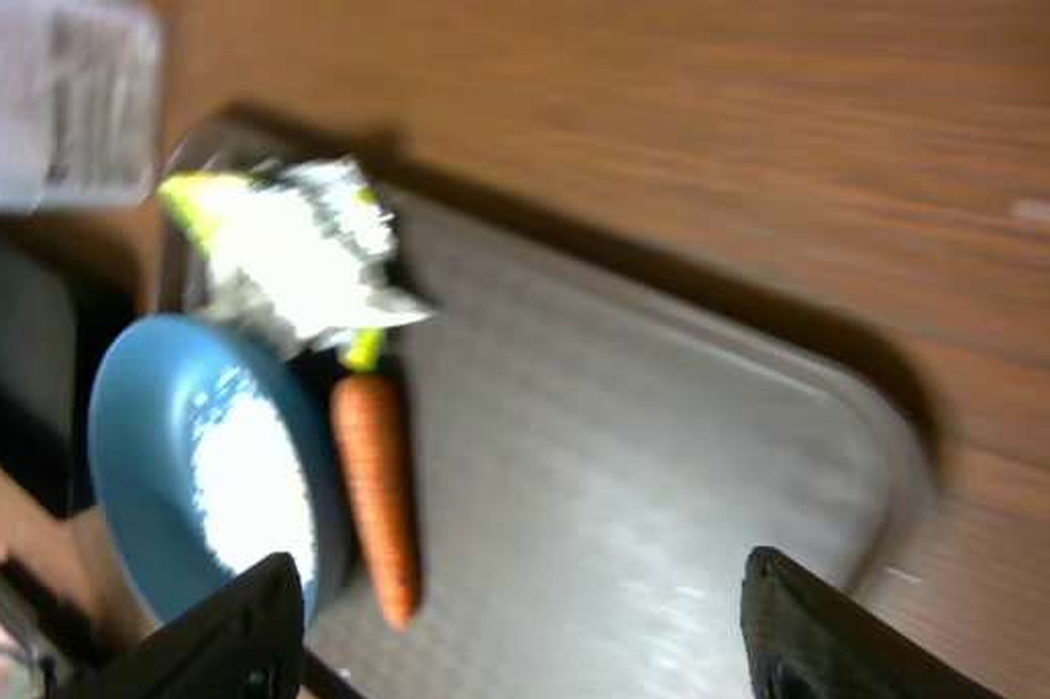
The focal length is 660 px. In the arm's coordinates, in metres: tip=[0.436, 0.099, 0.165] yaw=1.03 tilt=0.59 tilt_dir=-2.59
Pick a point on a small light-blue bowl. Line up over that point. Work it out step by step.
Small light-blue bowl: pixel (172, 357)
Where the gripper would land: (753, 394)
Gap right in the image ≈ -0.323 m
Gap up in the image ≈ -0.012 m, ignoring height (the point only appears above the landing spot because of the viewpoint)
Image right, in the arm's axes = (cos(yaw), sin(yaw)) = (cos(1.03), sin(1.03)) = (0.515, 0.857)
Image up, in the arm's axes = (-sin(yaw), cos(yaw)) = (-0.857, 0.515)
Move = gap right × image right + gap up × image up = -0.323 × (0.515, 0.857) + (-0.012) × (-0.857, 0.515) = (-0.156, -0.283) m
Goal = tip + move = (0.436, 0.099) + (-0.156, -0.283) = (0.280, -0.184) m
Length of the move = √((-0.156)² + (-0.283)²) = 0.323 m
Lined up before moving (within 0.02 m)? 0.323 ≥ 0.02, so no
